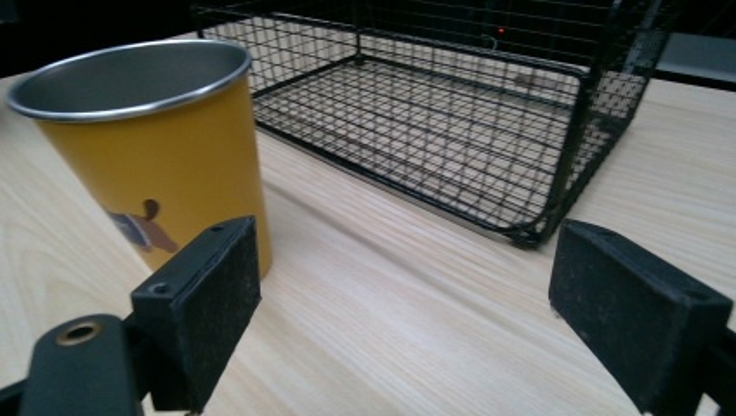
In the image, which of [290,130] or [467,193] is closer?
[467,193]

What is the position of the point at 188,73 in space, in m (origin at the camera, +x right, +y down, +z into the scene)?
(-0.089, -0.067, 0.187)

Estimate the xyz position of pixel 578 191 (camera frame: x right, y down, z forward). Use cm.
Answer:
(13.9, -1.1, 24.7)

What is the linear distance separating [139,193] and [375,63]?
39.4 centimetres

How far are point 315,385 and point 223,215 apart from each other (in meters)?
0.083

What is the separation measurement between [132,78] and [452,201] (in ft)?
0.637

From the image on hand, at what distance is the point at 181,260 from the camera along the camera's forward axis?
0.072 meters

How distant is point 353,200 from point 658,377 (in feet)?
0.689

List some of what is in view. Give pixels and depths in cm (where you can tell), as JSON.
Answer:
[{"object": "basket", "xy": [452, 111]}, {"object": "cup", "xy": [151, 137], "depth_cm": 12.6}]

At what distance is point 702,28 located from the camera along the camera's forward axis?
1.580 m

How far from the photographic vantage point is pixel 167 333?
0.061m

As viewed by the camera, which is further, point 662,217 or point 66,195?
point 66,195

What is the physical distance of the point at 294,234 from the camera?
0.776ft

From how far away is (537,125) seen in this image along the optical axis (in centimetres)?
33.3

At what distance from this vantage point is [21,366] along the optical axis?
172mm

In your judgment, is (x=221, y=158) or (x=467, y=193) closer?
(x=221, y=158)

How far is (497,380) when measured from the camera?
16.1 cm

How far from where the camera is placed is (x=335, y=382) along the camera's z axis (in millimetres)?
163
